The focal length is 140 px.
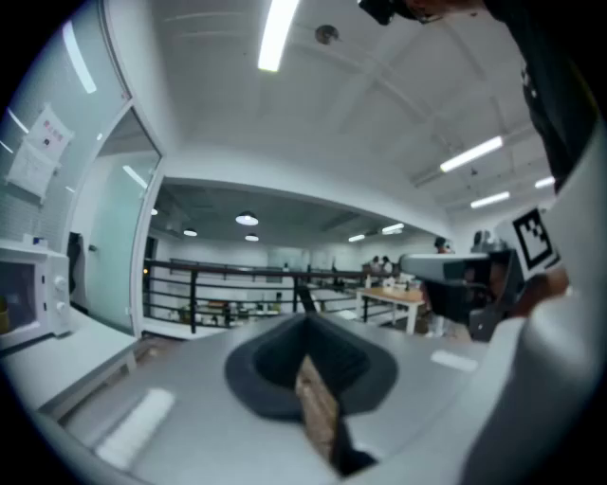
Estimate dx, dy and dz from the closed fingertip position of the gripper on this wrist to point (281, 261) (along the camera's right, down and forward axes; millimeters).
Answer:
(-1184, 879, 6858)

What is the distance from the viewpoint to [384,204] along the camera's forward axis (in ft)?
9.05

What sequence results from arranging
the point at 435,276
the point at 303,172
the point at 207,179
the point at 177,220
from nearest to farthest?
the point at 435,276
the point at 207,179
the point at 303,172
the point at 177,220

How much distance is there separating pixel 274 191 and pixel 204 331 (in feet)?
7.33

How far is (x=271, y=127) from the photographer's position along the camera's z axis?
2109 millimetres

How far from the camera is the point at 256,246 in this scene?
6.64m

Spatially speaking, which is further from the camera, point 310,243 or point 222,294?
point 310,243

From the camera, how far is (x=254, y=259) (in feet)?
21.44

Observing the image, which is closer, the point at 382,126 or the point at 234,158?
the point at 234,158

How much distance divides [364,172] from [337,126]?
3.736 feet

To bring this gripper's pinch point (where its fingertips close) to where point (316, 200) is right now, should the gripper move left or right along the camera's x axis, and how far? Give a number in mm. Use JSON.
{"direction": "right", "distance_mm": 175}

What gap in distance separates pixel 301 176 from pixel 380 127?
7.059ft

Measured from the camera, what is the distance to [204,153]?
1665mm

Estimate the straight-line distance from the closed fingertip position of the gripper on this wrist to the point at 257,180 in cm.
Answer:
211.9

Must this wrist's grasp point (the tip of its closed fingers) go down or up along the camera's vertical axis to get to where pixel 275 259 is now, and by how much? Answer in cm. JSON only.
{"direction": "down", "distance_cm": 73.1}

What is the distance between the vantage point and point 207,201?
4734 millimetres

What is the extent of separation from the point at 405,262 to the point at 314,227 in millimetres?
7812

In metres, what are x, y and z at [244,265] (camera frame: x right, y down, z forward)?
(-2.823, 1.053, 6.310)

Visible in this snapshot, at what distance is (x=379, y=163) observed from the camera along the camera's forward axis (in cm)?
300.3

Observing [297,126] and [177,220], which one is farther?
[177,220]

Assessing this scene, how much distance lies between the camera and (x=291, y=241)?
734.1cm

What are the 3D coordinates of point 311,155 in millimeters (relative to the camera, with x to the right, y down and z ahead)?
(115, -1542, 2289)

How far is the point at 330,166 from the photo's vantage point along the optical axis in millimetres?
2394

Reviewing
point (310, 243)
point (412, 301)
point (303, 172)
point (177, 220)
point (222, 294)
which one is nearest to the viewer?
point (412, 301)

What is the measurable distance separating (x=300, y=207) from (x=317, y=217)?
1254mm

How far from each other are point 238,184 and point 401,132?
11.276 feet

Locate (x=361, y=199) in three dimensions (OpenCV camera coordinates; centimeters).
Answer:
(106.3, -82.2, 251.4)
